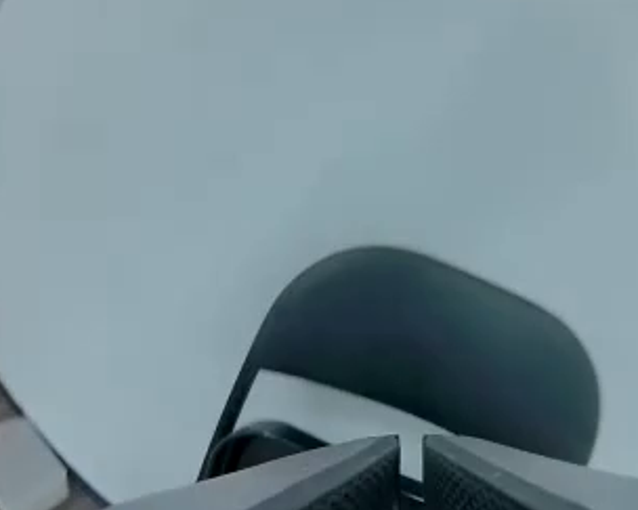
Is point (158, 99) more distant from the camera than 10 inches? (Y/N)
Y.

Is point (424, 301) more distant from the camera than 8 inches? (Y/N)
Y.

Is point (443, 278) more distant from the camera than 9 inches? (Y/N)
Y.

Is point (439, 278) more distant from the camera than 9 inches? (Y/N)
Y.

Is point (359, 181) more distant from the camera than 7 inches? (Y/N)
Y.

Is point (592, 206) more distant from the camera than 27 inches? (Y/N)
N.

Estimate the real-world distance between point (158, 99) and point (443, 278). (Unit: inches) Just the number.
20.2

Guess how far point (143, 206) is from the lens. (Unit: inches) Just the number.
20.2

